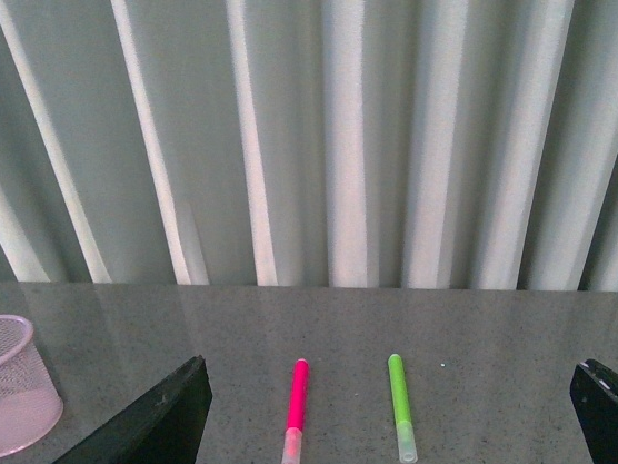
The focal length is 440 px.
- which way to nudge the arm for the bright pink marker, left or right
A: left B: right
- A: left
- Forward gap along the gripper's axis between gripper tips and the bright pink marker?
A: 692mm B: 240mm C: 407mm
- B: 240mm
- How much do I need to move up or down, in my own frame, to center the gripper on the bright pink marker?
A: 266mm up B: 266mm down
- B: 266mm down
